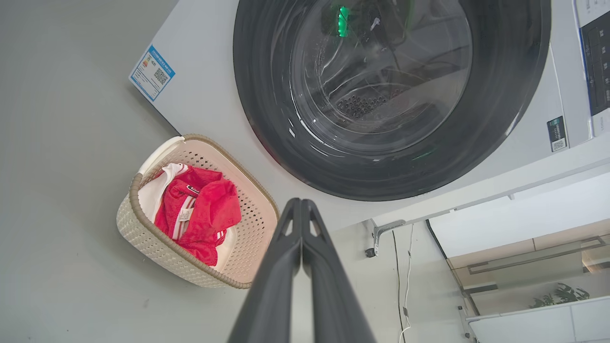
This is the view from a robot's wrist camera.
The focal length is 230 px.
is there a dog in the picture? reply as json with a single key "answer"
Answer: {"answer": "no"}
Is the gap between the camera and the spot at (341, 98) smaller than 600 mm? True or false?
Answer: True.
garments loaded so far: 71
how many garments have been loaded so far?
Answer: 71 garments
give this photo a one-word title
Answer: laundry
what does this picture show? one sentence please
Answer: a gripper points toward a plastic basket holding red and white clothes, next to a front-loading washing machine on a grey floor.
